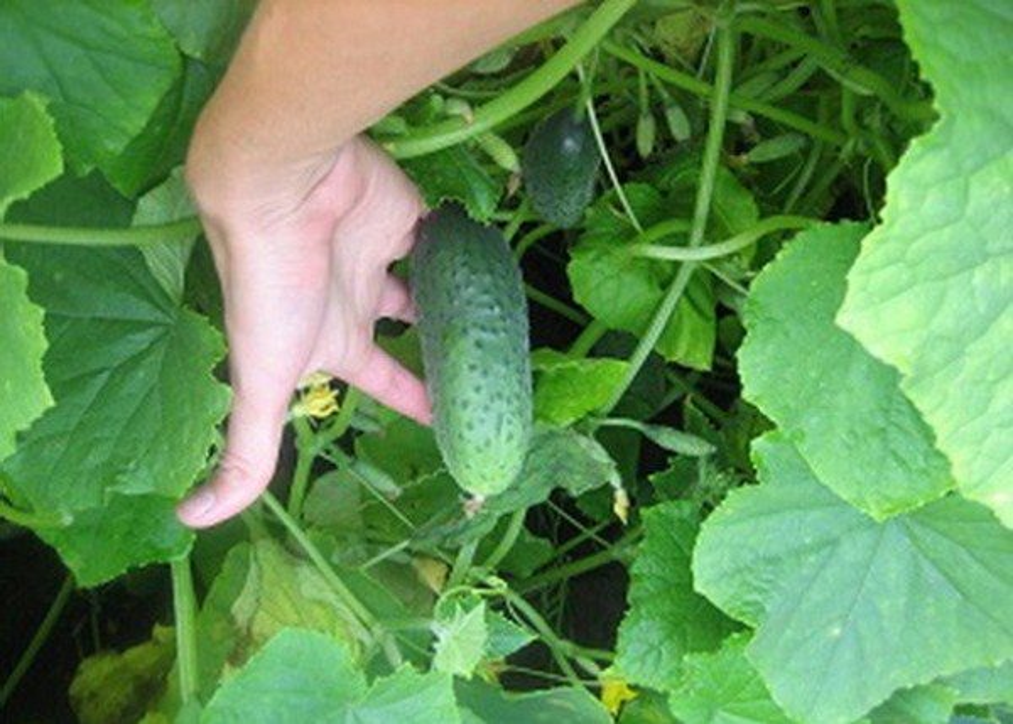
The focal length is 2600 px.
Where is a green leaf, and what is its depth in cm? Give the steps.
Location: (834, 383)
Edge pixels: (774, 262), (899, 512)
Size in pixels = √((899 − 774)² + (512 − 262)²) = 280 px
Real size ≈ 10.0 cm
Depth = focal length × real size / size in pixels = 2600 × 10.0 / 280 = 92.9 cm
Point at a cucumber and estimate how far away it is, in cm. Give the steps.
Location: (475, 350)
Edge pixels: (455, 205), (492, 491)
Size in pixels = √((492 − 455)² + (491 − 205)²) = 288 px
Real size ≈ 11.0 cm
Depth = focal length × real size / size in pixels = 2600 × 11.0 / 288 = 99.3 cm
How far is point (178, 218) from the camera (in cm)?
94.5
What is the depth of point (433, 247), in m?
0.988
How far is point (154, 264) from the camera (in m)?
0.959
